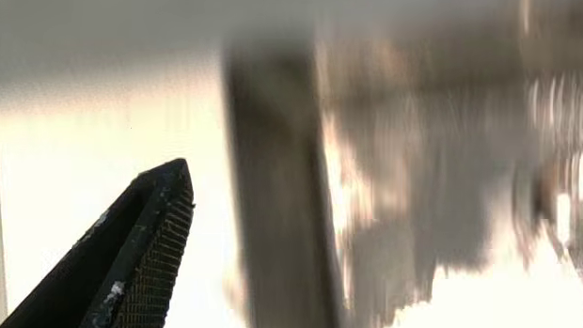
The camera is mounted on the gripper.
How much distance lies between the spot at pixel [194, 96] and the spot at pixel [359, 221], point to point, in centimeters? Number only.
19
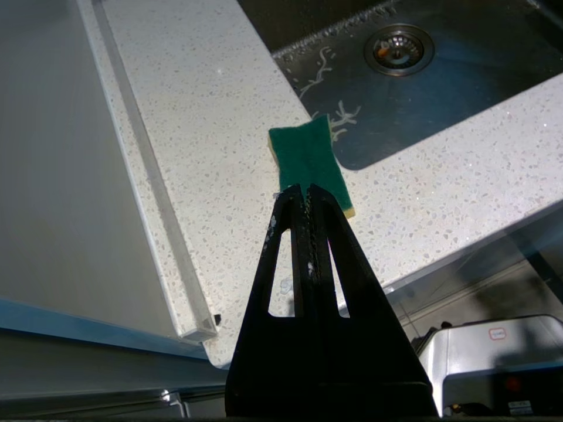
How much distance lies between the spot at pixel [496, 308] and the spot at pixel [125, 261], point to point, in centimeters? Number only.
109
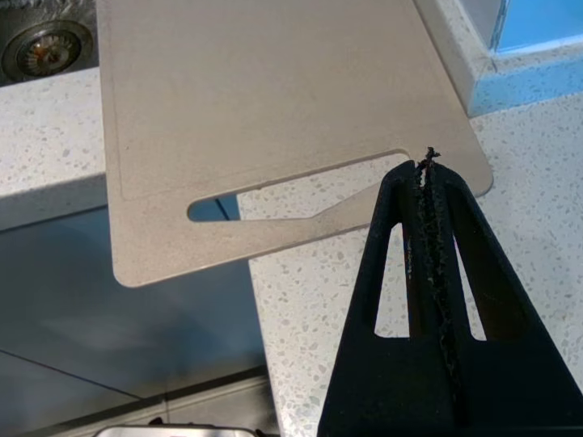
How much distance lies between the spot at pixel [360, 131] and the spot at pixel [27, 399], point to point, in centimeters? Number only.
78
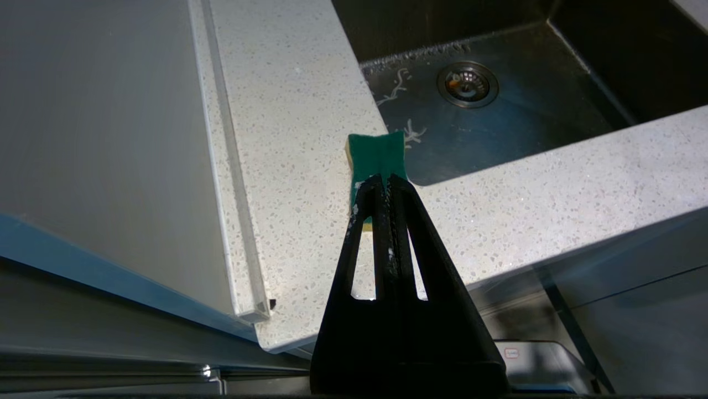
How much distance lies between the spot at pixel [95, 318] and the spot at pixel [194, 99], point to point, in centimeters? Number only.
22
